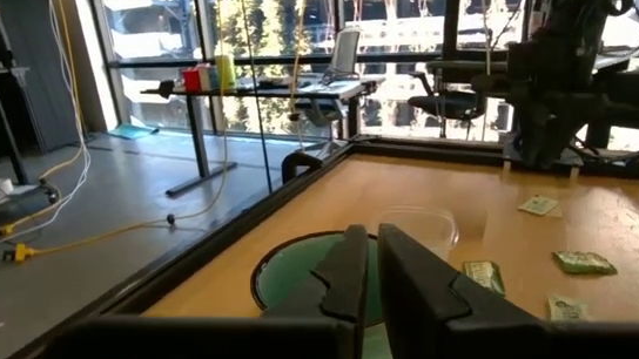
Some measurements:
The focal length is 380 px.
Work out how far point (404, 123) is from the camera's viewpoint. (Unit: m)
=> ~2.92 m.
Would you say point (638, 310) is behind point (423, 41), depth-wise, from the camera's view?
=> No.
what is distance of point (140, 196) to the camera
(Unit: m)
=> ~2.52 m.
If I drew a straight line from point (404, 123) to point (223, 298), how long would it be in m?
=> ~2.71 m.
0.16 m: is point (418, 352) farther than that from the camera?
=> No.
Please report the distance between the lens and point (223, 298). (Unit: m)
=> ~0.38 m.
